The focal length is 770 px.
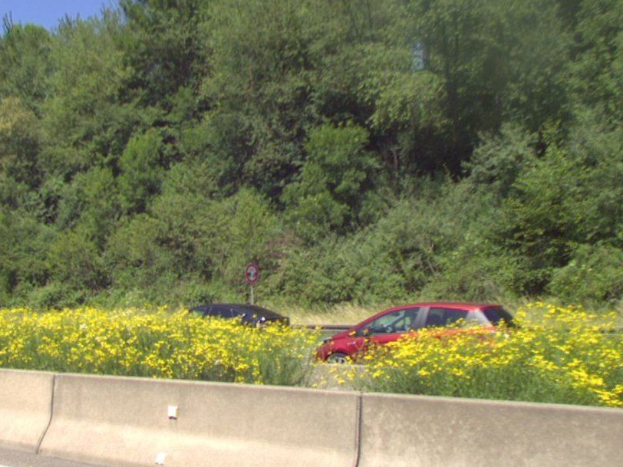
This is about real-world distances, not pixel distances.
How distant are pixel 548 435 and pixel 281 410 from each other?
78.0 inches

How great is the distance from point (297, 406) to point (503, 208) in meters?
30.0

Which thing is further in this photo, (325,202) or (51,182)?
(51,182)

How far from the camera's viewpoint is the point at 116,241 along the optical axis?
4790 centimetres

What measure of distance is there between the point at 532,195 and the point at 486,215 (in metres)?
3.92

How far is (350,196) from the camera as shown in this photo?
40.6 meters

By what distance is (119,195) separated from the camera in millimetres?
54415

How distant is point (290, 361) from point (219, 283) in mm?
36362

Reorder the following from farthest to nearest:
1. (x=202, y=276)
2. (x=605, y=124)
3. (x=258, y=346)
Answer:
(x=202, y=276) > (x=605, y=124) > (x=258, y=346)

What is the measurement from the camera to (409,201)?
128 ft

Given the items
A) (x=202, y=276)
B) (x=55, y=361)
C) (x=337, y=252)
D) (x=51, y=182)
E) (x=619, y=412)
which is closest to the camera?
(x=619, y=412)

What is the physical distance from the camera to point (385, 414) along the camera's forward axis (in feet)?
18.8

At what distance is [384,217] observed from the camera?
44.3m

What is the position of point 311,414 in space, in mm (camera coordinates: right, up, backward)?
(-5, -1375, -6041)

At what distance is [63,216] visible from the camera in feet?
168

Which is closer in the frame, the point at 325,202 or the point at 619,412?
the point at 619,412

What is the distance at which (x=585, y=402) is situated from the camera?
18.0ft

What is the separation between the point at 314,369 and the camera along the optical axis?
7332mm

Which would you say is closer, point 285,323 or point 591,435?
point 591,435

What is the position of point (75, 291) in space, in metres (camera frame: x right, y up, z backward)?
(-14.93, -3.47, -46.92)

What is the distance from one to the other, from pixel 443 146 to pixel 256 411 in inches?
1680

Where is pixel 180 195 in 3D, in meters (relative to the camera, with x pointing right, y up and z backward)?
(-8.40, 2.48, -49.06)

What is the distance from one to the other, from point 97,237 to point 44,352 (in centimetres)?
4117
